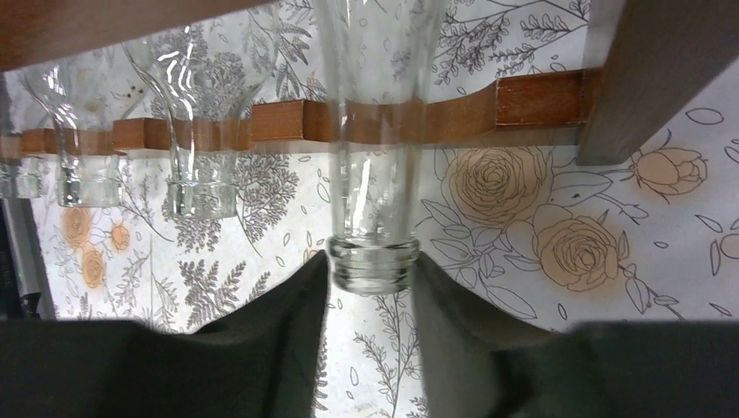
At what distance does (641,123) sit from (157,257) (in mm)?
257

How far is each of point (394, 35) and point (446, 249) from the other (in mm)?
85

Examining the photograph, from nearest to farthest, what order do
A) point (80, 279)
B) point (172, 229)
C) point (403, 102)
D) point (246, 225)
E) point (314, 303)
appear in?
point (314, 303) < point (403, 102) < point (246, 225) < point (172, 229) < point (80, 279)

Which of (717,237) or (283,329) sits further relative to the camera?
(717,237)

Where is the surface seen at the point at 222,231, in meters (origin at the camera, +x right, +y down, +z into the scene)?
(-0.086, 0.010, 0.215)

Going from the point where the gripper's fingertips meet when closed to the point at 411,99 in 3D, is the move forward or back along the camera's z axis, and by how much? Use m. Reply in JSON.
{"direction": "back", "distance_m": 0.021}

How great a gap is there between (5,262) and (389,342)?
0.360m

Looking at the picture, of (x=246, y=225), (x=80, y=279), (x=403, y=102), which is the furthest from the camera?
(x=80, y=279)

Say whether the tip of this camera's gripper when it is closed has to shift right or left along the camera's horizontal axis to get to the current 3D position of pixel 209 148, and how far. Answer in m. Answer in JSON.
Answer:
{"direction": "left", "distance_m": 0.073}

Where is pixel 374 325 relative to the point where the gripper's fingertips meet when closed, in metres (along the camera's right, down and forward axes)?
(0.001, 0.033, 0.022)

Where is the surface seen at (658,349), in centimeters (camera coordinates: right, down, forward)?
(2.5, 1.2, 3.3)

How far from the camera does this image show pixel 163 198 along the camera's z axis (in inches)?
9.38

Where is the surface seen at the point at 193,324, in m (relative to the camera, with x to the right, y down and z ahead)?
(-0.107, 0.066, 0.223)

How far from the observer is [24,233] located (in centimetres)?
31.7

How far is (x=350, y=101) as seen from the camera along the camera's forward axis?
0.412 feet

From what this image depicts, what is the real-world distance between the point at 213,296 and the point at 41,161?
196 millimetres

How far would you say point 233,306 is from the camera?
0.688ft

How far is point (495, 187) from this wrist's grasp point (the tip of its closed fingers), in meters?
0.057

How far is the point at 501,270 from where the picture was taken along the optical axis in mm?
148

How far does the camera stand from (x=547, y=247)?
0.141 metres

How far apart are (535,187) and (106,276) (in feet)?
0.927

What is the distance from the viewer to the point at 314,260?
130 millimetres

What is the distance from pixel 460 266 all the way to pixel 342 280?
53 millimetres

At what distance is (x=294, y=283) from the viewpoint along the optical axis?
10.6 cm

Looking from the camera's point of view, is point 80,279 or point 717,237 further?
point 80,279

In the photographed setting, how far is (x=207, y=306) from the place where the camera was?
0.218 m

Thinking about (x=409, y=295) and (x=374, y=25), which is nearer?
(x=374, y=25)
